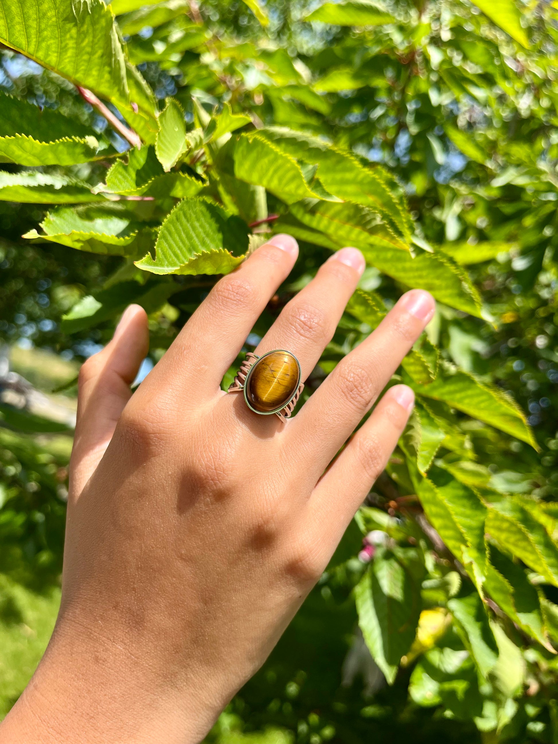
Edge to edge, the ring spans 22 millimeters.
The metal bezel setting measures 18 millimeters across.
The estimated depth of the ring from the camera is 230 millimeters.
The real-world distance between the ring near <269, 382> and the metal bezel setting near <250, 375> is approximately 8 millimeters.
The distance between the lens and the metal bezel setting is 233 millimeters.
